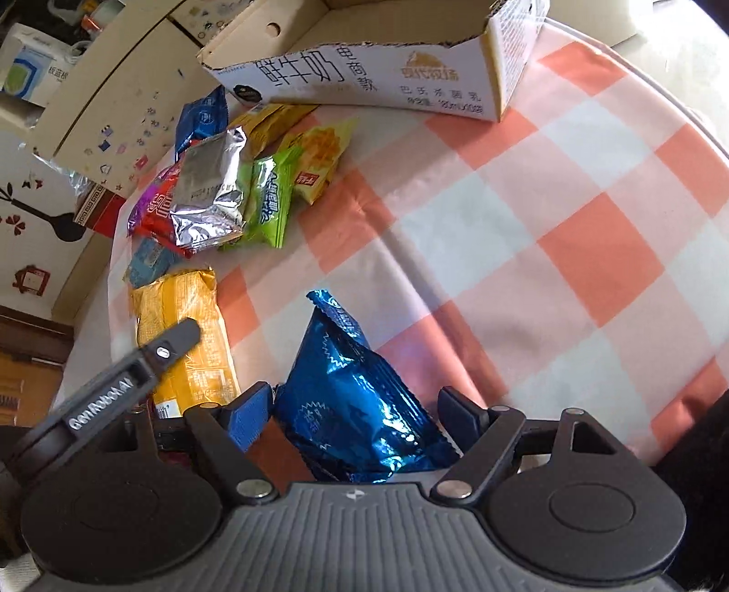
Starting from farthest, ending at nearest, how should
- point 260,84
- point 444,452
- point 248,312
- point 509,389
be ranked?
point 260,84, point 248,312, point 509,389, point 444,452

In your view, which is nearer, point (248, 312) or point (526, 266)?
point (526, 266)

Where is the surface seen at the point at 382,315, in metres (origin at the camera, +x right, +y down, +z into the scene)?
(0.014, 0.002, 0.180)

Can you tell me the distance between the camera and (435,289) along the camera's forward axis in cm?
17.1

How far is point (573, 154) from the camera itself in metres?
0.152

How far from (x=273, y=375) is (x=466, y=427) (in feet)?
0.423

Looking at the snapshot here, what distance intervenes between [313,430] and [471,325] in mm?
89

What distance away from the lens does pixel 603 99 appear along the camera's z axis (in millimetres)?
147

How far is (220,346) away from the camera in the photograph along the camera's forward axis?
20.2cm

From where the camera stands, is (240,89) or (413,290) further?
(240,89)

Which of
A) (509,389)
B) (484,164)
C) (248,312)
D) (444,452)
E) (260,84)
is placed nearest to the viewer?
(444,452)

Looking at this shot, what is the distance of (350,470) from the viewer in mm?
118

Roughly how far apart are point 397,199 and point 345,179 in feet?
0.146

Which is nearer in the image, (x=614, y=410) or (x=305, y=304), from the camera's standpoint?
(x=614, y=410)

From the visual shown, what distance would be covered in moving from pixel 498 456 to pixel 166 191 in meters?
0.308

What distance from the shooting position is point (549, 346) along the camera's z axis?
13.9 cm

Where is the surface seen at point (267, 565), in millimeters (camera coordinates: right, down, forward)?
(-13, 37, 38)

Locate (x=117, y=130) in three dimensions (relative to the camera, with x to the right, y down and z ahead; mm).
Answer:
(-343, -260, 344)

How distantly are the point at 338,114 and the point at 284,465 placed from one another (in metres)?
0.257

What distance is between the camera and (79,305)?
1.099 m

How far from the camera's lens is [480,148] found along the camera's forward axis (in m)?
0.178

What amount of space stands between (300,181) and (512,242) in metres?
0.138

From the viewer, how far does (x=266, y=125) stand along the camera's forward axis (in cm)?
24.2
